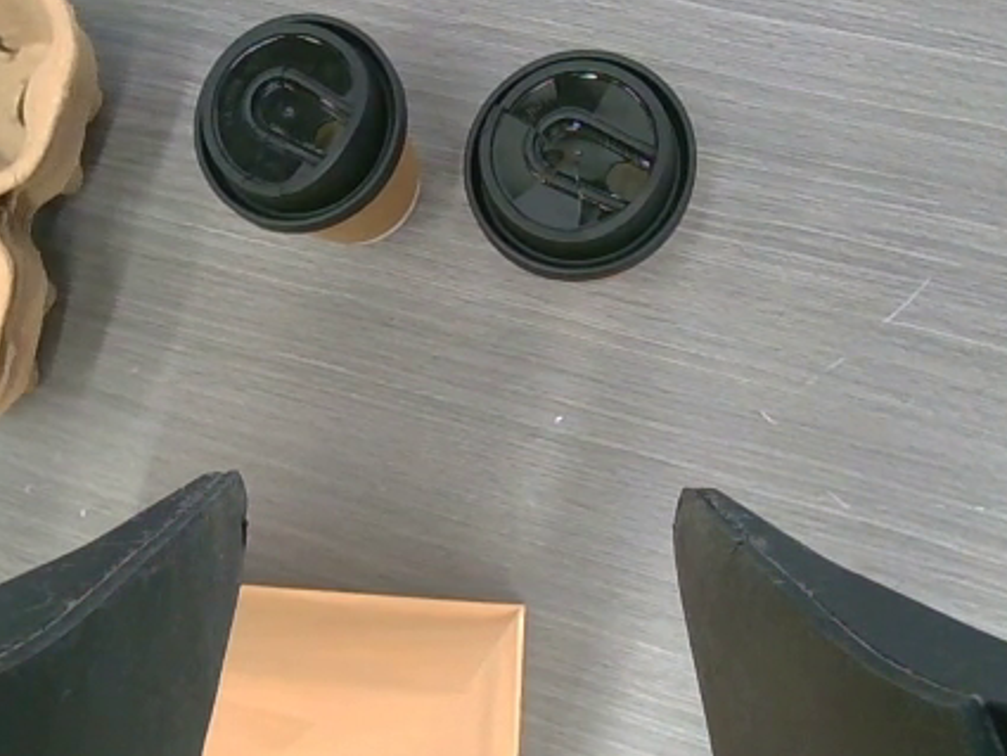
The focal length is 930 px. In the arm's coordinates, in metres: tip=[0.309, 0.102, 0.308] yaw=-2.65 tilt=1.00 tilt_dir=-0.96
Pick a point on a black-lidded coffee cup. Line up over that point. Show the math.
Black-lidded coffee cup: at (581, 143)
Spot straight below the gripper: (573, 505)
Offset right in the image ~ 0.010 m
Offset up in the image ~ 0.134 m
Image right, in the arm's axes = (cos(yaw), sin(yaw)) = (cos(-2.65), sin(-2.65)) = (-0.882, -0.472)
Image up, in the arm's axes = (-sin(yaw), cos(yaw)) = (0.472, -0.882)
Move = offset right * image right + offset up * image up = 0.010 * (-0.882, -0.472) + 0.134 * (0.472, -0.882) = (0.054, -0.123) m
Target = tip + move = (0.309, 0.102) + (0.054, -0.123) = (0.363, -0.021) m
Distance to move = sqrt(0.054**2 + (-0.123)**2) = 0.134 m
Lined up before moving (within 0.02 m)? 0.134 >= 0.02, so no
